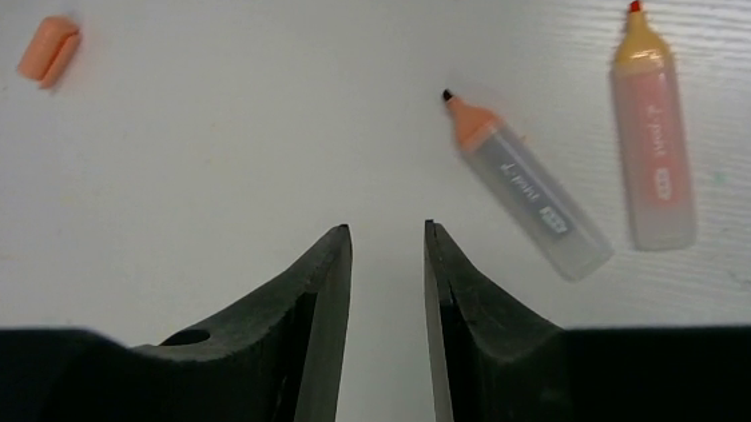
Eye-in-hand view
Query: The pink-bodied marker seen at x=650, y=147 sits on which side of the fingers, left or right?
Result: That's right.
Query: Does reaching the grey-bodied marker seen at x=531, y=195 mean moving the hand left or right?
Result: Right!
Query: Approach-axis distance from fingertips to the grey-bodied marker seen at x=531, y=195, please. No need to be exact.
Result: About 58 mm.
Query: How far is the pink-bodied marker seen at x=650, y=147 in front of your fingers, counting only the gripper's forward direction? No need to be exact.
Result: Close to 63 mm.
